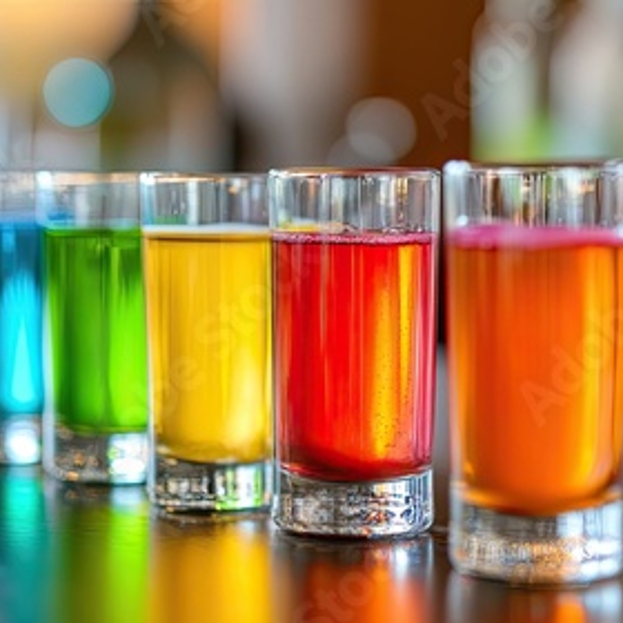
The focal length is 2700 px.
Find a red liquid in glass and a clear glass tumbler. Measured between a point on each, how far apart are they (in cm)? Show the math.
Red liquid in glass: at (354, 354), depth: about 68.8 cm
Clear glass tumbler: at (537, 366), depth: about 65.0 cm
Difference in the image plane: about 4.2 cm
Depth difference = 68.8 - 65.0 = 3.8 cm
Distance = sqrt(difference in the image plane^2 + depth difference^2) = sqrt(4.2^2 + 3.8^2) = 5.7 cm
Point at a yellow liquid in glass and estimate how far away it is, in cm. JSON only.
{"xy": [210, 345], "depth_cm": 73.1}
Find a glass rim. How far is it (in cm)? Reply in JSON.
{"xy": [539, 167], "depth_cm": 64.9}
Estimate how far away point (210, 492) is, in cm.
72.6
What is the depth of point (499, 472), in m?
0.649
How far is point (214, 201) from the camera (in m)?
0.731
